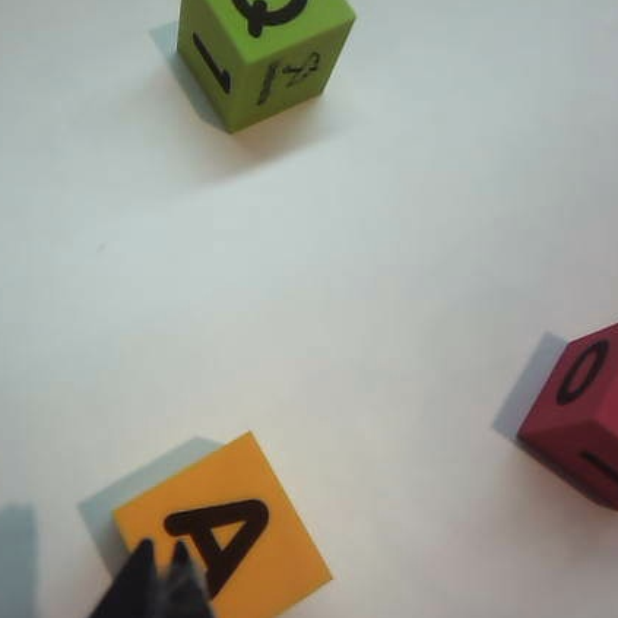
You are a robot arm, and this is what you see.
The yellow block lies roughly 4 in from the fingertips.
